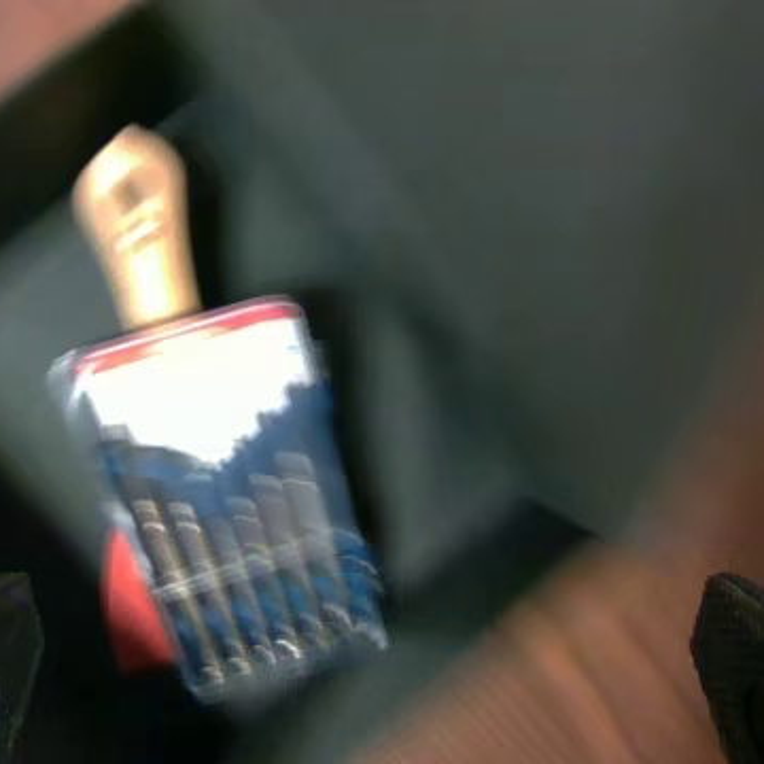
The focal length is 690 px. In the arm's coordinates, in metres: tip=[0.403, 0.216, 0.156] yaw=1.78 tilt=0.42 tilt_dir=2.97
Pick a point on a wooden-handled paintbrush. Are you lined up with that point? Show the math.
Wooden-handled paintbrush: pixel (209, 489)
Spot straight below the gripper: (294, 467)
Error right in the picture ≈ -0.028 m
Error up in the picture ≈ -0.007 m
Picture right, in the arm's axes = (cos(yaw), sin(yaw)) = (cos(1.78), sin(1.78)) = (-0.208, 0.978)
Picture up, in the arm's axes = (-sin(yaw), cos(yaw)) = (-0.978, -0.208)
Move = error right × picture right + error up × picture up = -0.028 × (-0.208, 0.978) + (-0.007) × (-0.978, -0.208) = (0.013, -0.026) m
Target = tip + move = (0.403, 0.216) + (0.013, -0.026) = (0.416, 0.190) m
Length of the move = √(0.013² + (-0.026)²) = 0.029 m
Lined up (within 0.02 m)? 0.029 ≥ 0.02, so no
